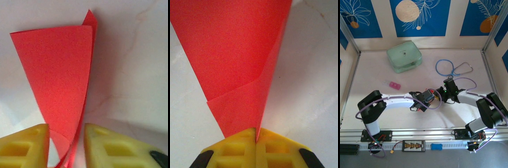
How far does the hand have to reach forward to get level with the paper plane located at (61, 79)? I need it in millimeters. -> about 42 mm
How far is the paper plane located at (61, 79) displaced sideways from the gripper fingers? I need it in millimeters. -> left: 4 mm
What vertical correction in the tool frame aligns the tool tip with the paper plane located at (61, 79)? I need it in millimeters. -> up: 9 mm
